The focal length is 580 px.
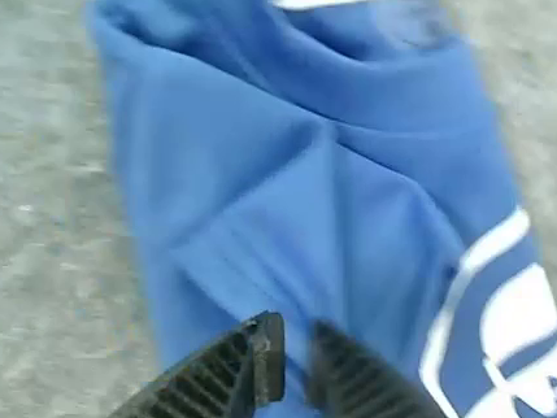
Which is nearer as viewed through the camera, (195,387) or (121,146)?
(195,387)

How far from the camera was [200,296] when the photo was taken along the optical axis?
158 millimetres

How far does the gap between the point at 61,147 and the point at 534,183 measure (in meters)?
0.14

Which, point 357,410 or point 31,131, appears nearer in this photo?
point 357,410

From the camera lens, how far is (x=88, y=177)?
172mm

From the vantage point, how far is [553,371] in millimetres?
170

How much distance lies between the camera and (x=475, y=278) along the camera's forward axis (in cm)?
16.0

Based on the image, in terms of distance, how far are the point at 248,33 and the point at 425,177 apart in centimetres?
5.9

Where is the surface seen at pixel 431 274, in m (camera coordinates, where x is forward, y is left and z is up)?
(0.159, -0.042, -0.018)

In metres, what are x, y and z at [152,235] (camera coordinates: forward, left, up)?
(0.157, 0.033, -0.007)

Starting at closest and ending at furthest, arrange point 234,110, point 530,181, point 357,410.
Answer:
1. point 357,410
2. point 234,110
3. point 530,181

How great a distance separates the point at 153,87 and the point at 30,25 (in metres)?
0.04

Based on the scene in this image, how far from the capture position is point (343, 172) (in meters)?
0.15

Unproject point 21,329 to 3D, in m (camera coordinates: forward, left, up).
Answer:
(0.182, 0.077, -0.036)

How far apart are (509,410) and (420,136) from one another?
8.8cm

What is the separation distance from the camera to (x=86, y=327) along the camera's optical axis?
0.18 m

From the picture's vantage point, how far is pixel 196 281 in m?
0.15

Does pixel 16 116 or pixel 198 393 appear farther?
pixel 16 116

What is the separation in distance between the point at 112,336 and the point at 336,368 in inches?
3.68

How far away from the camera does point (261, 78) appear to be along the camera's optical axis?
15.4 cm

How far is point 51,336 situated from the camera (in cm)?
18.3

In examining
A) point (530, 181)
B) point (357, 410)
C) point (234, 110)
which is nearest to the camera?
point (357, 410)

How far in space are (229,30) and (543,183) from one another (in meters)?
0.10
